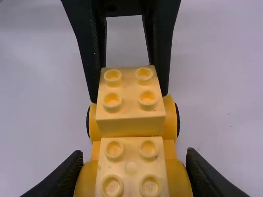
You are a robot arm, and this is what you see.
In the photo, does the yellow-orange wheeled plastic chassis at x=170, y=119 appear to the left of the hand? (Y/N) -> N.
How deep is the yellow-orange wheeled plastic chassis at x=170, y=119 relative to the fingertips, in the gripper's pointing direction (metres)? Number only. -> 0.012
